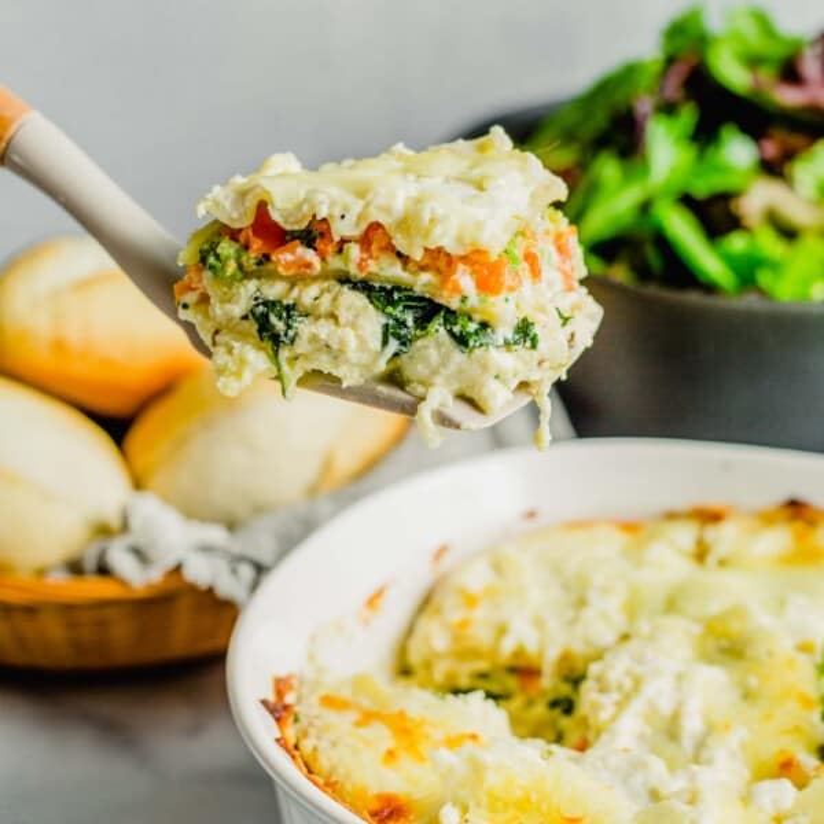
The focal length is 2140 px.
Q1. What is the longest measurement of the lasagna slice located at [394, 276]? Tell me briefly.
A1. Roughly 3.7 inches at its longest.

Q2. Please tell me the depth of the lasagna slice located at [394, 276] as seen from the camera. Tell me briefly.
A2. The camera is 20.0 inches from the lasagna slice located at [394, 276].

